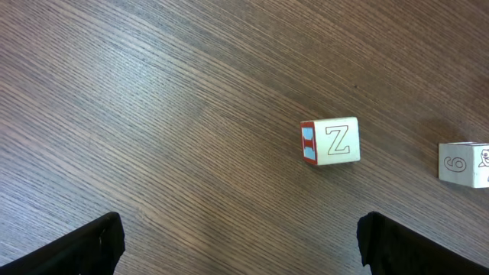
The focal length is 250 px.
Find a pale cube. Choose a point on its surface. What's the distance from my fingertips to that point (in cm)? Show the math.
Where the fingertips would meet: pixel (243, 226), depth ≈ 9.5 cm
Pale cube: pixel (330, 134), depth ≈ 16.3 cm
Forward = object depth - fingertip depth = 16.3 - 9.5 = 6.8 cm
Right of the fingertips ≈ 5.7 cm
Down from the fingertips ≈ -3.6 cm
Straight-line distance = √(forward² + right² + down²) = √(6.8² + 5.7² + (-3.6)²) = 9.6 cm
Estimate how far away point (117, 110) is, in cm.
18.0
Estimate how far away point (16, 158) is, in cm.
17.5
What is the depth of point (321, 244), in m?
0.20
